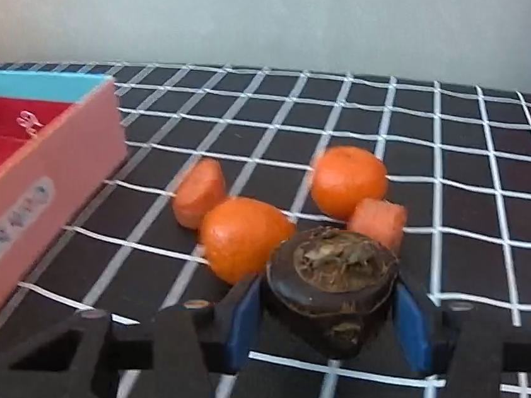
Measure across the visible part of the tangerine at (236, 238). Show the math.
Actual size ~ 3.7 cm
Opposite edges: (211, 269), (267, 203)
Apparent size = sqrt((267 - 211)**2 + (269 - 203)**2) = 87 px
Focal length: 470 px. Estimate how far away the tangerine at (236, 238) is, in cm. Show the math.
Depth = focal length * actual size / apparent size = 470 * 3.7 / 87 = 20.0 cm
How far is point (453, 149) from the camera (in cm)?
31.8
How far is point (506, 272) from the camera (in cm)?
22.0
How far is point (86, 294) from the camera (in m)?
0.20
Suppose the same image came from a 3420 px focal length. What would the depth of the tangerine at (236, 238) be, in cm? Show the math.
Depth = focal length * actual size / apparent size = 3420 * 3.7 / 87 = 145.4 cm
